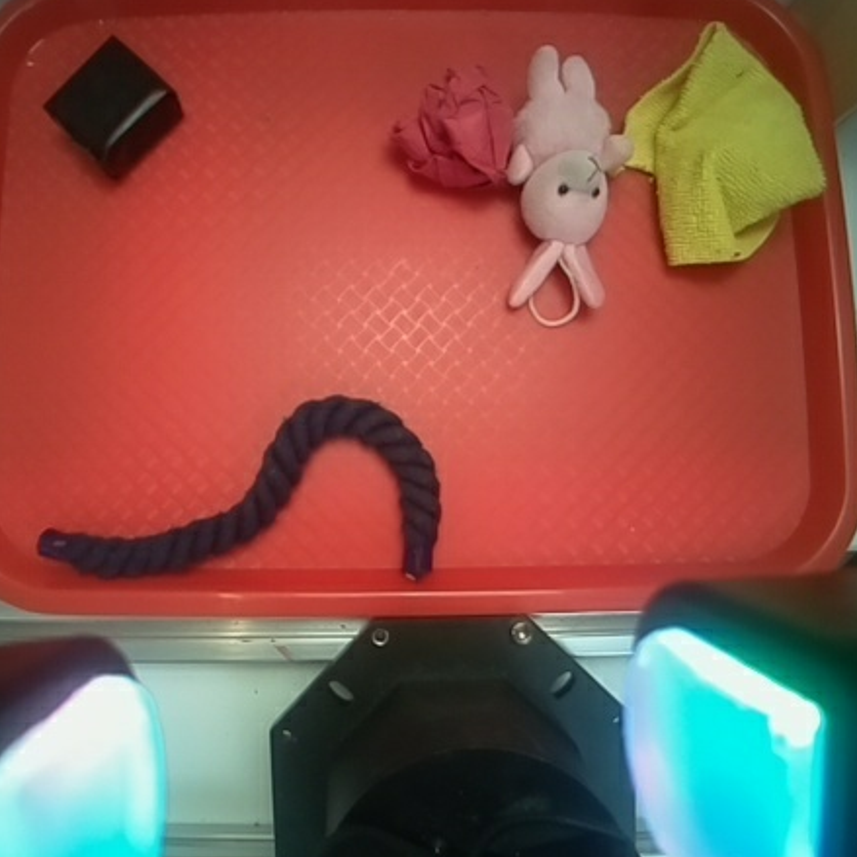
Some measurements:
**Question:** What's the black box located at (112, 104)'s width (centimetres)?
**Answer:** 4.5 cm

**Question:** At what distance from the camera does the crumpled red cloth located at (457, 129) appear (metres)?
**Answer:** 0.251 m

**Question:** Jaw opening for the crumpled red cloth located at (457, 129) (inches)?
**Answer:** 2.0 in

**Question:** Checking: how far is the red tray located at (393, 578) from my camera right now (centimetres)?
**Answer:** 26.6 cm

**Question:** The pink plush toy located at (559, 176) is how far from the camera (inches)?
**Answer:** 10.1 in

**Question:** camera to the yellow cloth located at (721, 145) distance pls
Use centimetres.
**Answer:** 26.4 cm

